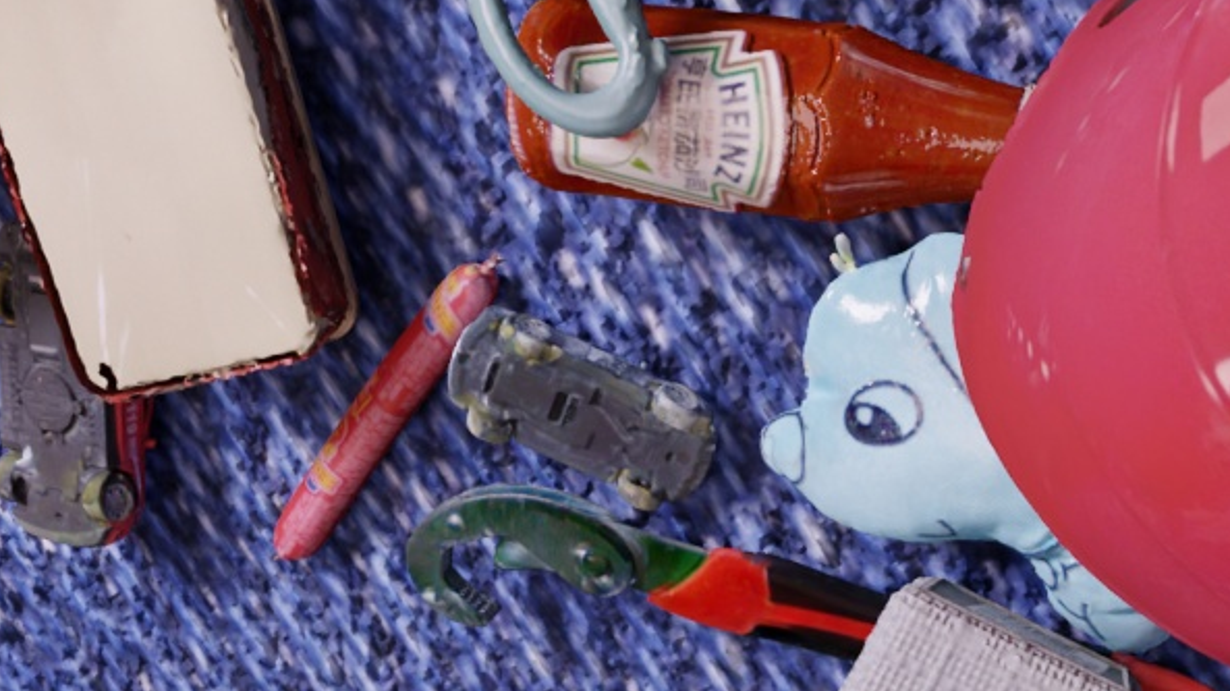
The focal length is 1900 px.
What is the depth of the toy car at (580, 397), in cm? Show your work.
Edge pixels: (452, 351), (708, 471)
Real size ≈ 9.2 cm
Apparent size = √((708 - 452)² + (471 - 351)²) = 283 px
Distance from the camera = focal length × real size / apparent size = 1900 × 9.2 / 283 = 61.8 cm
